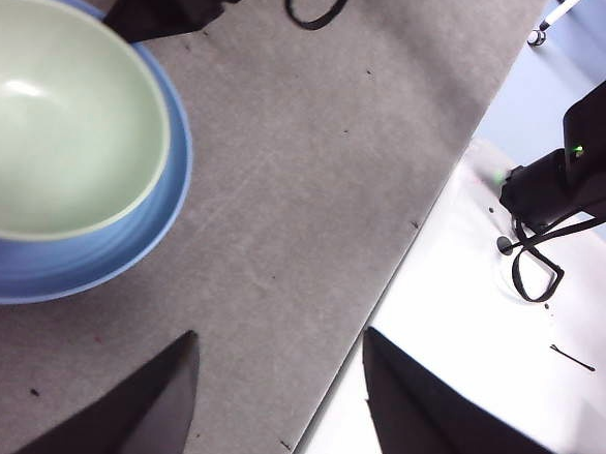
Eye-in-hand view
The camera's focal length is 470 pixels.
Question: Compute the displacement from the fingertips to the green bowl at 58,144 in the end-effector frame.
(a) 138mm right, 19mm up, 184mm forward
(b) 138mm left, 19mm up, 184mm forward
Answer: (b)

